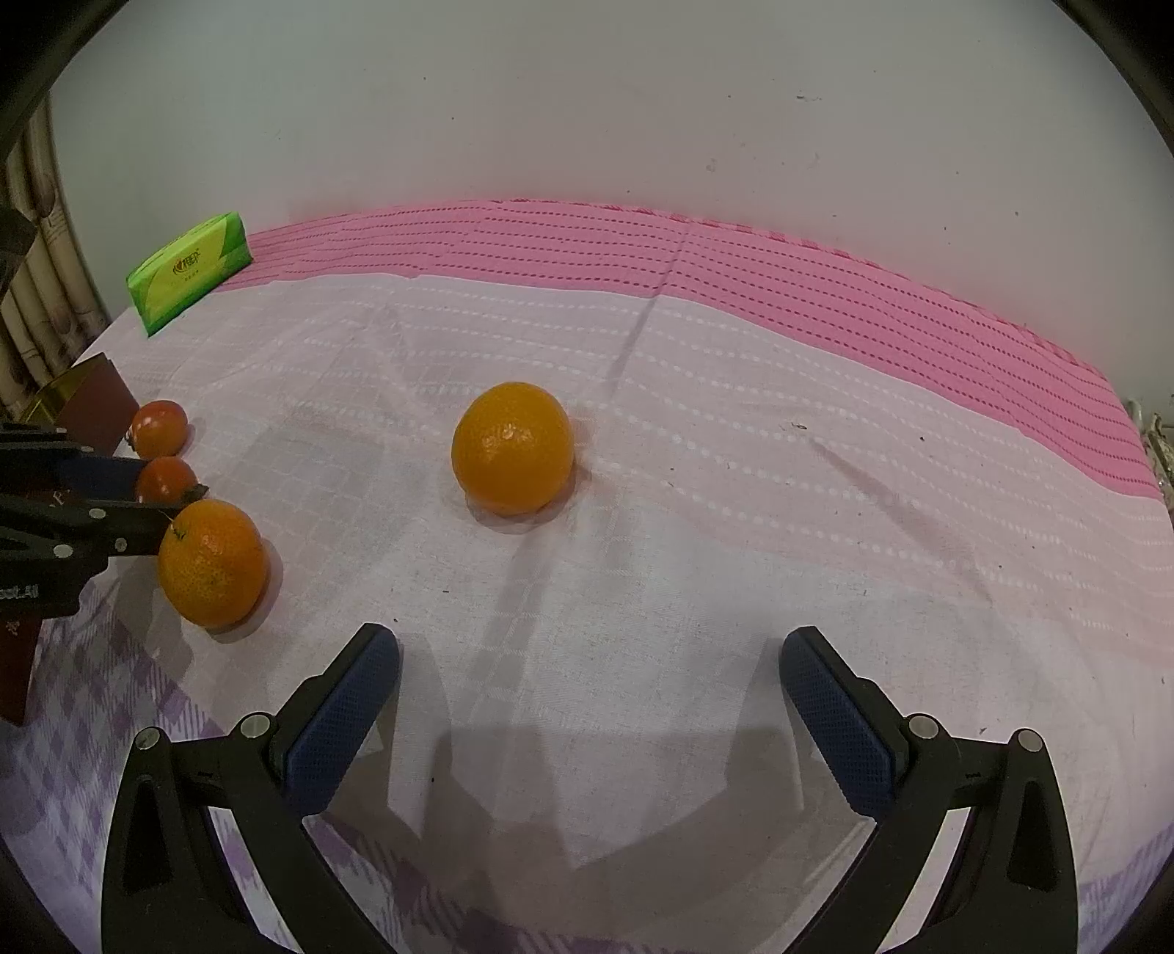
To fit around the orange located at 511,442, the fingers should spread 3 centimeters.
